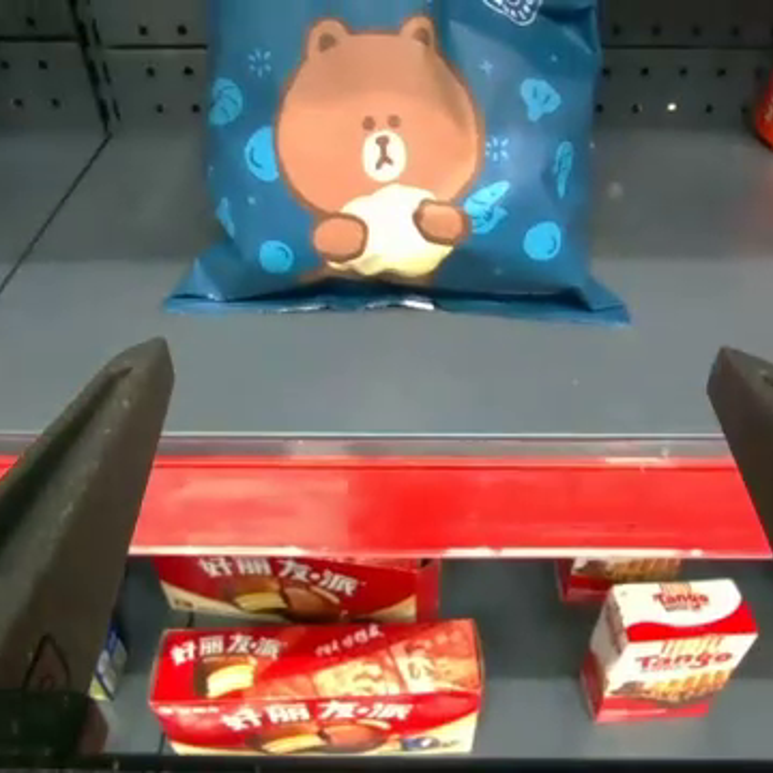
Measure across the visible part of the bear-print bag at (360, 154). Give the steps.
True size ≈ 16.6 cm
Opposite edges: (209, 150), (587, 161)
Size in the image = √((587 − 209)² + (161 − 150)²) = 378 px
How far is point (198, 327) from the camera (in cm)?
31.8
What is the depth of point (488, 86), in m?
0.28
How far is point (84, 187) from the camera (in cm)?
41.6
